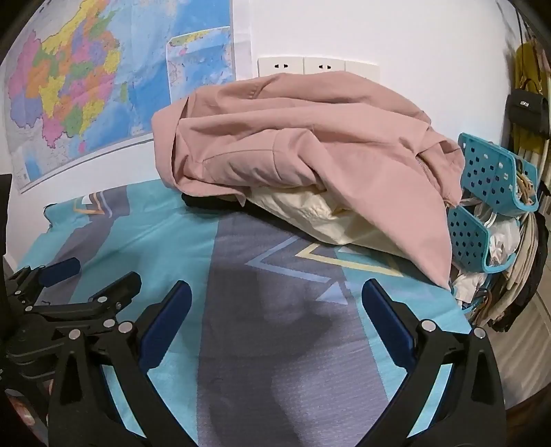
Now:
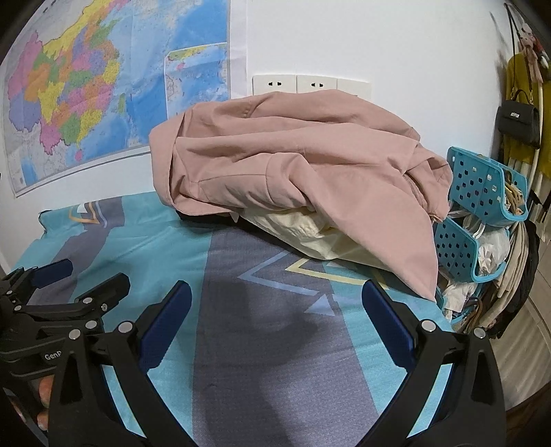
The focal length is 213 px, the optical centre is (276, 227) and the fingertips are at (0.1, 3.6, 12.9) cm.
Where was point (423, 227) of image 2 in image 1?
[437, 210]
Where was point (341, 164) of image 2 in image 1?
[352, 142]
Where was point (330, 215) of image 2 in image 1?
[341, 193]
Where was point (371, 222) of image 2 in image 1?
[385, 204]
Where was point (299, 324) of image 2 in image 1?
[310, 313]
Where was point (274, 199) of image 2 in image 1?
[282, 176]
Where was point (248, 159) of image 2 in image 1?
[254, 136]
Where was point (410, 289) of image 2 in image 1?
[425, 275]
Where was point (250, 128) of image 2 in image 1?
[256, 108]
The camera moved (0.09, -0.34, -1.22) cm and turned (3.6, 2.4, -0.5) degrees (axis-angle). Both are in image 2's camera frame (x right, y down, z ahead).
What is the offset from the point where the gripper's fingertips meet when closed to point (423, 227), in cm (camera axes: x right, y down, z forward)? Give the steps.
Same point in image 1: (437, 210)
Lens distortion: too large to triangulate
Depth by eye ~ 21.7 cm
Right of the camera ~ 18.2 cm
Down from the camera ~ 0.1 cm
Offset = (right, down, depth) - fingertips = (18.2, 0.1, 21.7) - (0.1, 3.6, 12.9) = (18.1, -3.5, 8.8) cm
Between the fingers? no
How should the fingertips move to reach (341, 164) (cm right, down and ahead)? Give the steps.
Same point in image 1: (352, 142)
Lens distortion: too large to triangulate
Depth by eye ~ 25.0 cm
Right of the camera ~ 8.2 cm
Down from the camera ~ -7.9 cm
Offset = (right, down, depth) - fingertips = (8.2, -7.9, 25.0) - (0.1, 3.6, 12.9) = (8.1, -11.5, 12.1) cm
Between the fingers? no
